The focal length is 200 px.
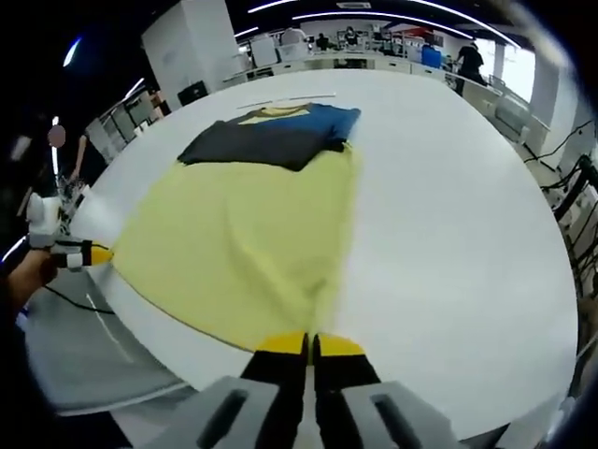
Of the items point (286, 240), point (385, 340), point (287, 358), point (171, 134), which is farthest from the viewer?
point (171, 134)

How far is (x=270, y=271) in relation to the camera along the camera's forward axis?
148mm

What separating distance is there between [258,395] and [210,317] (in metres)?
0.100

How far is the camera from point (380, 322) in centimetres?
11.7

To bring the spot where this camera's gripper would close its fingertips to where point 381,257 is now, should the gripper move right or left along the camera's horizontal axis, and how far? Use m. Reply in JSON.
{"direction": "right", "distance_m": 0.045}

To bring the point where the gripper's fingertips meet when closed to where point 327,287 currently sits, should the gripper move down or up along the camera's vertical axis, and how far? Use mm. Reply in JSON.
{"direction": "up", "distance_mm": 23}

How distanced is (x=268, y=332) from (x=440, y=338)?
11.8 cm

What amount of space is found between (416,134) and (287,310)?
30.3 centimetres

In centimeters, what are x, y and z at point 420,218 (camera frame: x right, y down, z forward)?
(10.1, -2.1, 15.6)

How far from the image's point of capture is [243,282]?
14.9cm

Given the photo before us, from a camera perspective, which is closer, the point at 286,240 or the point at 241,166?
the point at 286,240

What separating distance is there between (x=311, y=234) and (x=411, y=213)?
0.306ft

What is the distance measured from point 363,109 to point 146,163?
612 mm

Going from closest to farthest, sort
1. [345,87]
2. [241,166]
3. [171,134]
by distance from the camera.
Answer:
[241,166], [345,87], [171,134]

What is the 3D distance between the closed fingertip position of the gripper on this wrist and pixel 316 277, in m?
0.033

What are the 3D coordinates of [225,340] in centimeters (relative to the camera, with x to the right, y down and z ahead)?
(-6.0, 7.3, 12.3)

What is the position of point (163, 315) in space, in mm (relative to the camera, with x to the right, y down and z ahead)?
(-137, 71, 142)

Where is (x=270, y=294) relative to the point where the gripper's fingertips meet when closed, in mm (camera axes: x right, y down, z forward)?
(-39, -17, 12)

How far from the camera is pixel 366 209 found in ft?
0.562

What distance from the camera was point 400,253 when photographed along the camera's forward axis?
142 mm

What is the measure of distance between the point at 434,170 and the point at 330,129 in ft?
0.502

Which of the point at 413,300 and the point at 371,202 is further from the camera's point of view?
the point at 371,202

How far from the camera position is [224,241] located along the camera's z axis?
17.6 centimetres

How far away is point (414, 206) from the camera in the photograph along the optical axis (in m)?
0.165

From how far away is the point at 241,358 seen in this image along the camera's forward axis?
0.381 feet

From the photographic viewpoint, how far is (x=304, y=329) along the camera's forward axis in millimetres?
121

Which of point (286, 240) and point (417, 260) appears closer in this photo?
point (417, 260)
